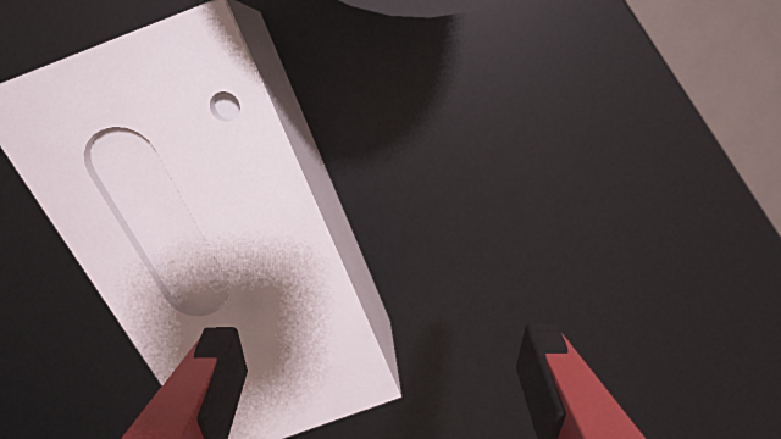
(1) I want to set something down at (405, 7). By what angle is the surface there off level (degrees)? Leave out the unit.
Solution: 0
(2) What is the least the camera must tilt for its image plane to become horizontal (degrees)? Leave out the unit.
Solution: 20
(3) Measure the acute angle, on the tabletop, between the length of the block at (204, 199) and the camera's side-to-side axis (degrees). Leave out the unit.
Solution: 70
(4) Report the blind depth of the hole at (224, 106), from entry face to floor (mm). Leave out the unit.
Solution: 5
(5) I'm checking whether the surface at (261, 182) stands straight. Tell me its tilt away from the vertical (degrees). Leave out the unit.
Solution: 90
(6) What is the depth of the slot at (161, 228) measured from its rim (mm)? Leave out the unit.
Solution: 3
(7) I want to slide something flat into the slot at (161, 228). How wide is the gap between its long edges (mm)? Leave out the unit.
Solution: 19
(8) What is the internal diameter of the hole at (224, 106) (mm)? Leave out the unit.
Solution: 7
